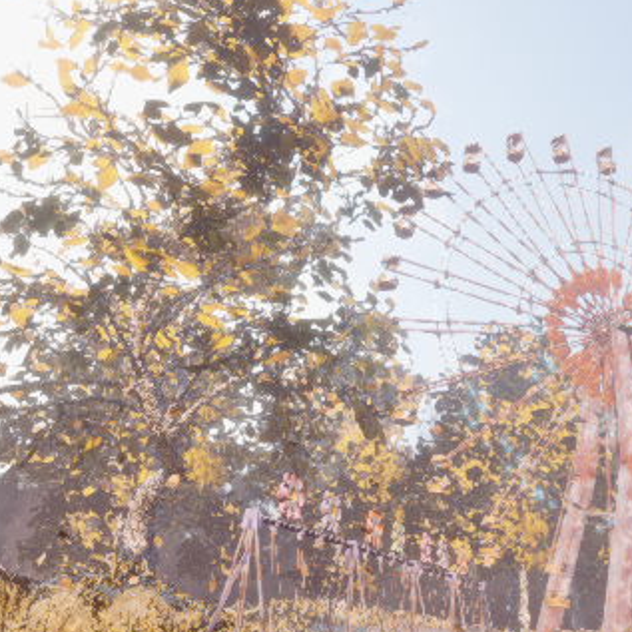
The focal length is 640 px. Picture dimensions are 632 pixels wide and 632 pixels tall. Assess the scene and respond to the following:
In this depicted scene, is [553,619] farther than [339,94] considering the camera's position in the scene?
Yes

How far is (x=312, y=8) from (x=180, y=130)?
670 centimetres

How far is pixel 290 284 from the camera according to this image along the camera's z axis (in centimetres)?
4661

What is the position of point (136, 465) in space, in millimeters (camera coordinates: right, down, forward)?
(-14469, 12112, 55453)

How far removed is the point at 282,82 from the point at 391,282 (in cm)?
2815

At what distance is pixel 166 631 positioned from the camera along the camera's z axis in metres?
24.8

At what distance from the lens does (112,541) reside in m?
58.5

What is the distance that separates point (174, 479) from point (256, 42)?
14.0m

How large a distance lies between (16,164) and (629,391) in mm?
46137

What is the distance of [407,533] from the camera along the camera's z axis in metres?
54.0

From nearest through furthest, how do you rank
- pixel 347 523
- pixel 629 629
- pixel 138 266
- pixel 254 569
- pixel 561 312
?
pixel 138 266, pixel 629 629, pixel 561 312, pixel 347 523, pixel 254 569

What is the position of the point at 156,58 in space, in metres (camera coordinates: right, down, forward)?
(-5.19, -8.66, 21.34)

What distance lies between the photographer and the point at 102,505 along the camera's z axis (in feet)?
197

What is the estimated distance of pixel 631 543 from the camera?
4294 centimetres

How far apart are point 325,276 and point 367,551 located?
12445 mm

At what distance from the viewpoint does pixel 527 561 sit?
55685mm

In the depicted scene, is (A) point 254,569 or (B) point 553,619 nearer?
(B) point 553,619

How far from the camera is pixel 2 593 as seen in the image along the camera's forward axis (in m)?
25.2

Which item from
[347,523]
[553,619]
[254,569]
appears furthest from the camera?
[254,569]

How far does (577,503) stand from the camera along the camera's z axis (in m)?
46.6

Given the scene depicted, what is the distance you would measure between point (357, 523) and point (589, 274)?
103 feet

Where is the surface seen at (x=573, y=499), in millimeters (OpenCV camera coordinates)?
(21122, 14692, 51043)
